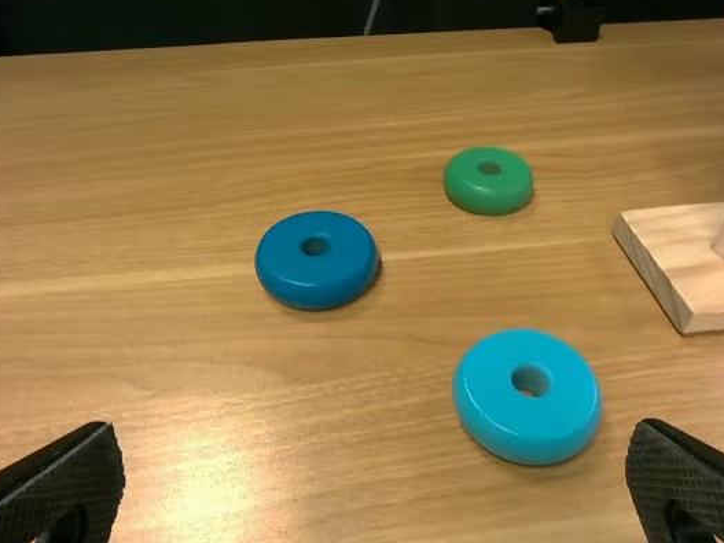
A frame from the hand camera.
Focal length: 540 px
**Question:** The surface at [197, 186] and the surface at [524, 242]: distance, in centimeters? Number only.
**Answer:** 22.1

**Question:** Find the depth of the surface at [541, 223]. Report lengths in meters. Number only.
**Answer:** 0.335

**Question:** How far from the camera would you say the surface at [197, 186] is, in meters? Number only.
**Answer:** 0.372

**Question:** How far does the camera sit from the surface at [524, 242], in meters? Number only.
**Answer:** 0.322

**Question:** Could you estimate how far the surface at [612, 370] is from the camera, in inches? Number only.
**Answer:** 10.0

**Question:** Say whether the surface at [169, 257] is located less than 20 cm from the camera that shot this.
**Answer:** No.

